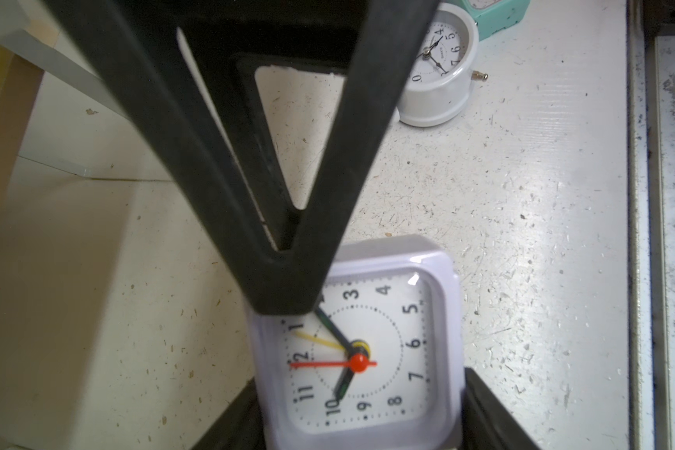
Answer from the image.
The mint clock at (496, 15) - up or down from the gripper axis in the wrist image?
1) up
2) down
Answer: 1
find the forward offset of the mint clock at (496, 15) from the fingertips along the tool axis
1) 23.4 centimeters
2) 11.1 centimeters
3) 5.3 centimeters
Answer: 1
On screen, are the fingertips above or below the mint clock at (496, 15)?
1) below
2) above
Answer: 1
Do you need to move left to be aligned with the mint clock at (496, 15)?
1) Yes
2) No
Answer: 2
